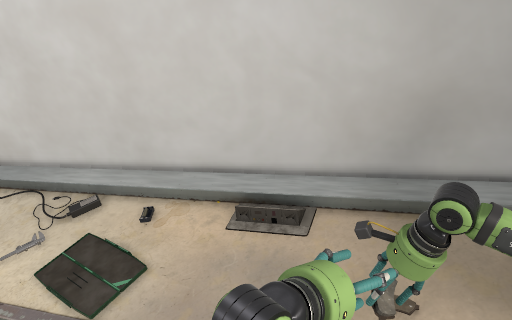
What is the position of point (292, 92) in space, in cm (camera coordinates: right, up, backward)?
(10.6, 19.5, -126.8)

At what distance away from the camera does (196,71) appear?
1337 millimetres

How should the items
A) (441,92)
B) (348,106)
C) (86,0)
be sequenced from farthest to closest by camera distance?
(86,0), (348,106), (441,92)

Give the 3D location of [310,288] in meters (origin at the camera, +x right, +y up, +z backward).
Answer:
(0.059, -0.139, -0.475)

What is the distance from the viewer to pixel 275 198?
1.374 m

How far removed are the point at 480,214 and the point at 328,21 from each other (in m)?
0.662

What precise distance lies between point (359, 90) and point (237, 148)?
0.458m

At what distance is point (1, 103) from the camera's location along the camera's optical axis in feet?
5.676

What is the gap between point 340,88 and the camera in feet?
3.974

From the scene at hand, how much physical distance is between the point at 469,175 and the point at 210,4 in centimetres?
86.3

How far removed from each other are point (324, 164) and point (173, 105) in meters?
0.528

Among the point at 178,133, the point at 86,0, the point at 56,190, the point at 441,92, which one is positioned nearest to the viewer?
the point at 441,92

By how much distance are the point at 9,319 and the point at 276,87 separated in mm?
992

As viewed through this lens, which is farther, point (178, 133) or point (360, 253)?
point (178, 133)

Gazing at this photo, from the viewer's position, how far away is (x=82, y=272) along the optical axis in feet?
4.275

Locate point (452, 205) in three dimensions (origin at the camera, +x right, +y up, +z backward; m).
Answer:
(0.283, -0.066, -0.633)

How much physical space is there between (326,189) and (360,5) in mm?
535

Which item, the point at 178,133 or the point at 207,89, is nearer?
the point at 207,89

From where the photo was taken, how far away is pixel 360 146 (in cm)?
129.7

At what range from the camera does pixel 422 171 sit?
4.185 feet

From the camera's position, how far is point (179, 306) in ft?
3.696

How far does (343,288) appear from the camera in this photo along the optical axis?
1.617 ft

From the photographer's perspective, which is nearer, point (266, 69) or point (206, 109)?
point (266, 69)
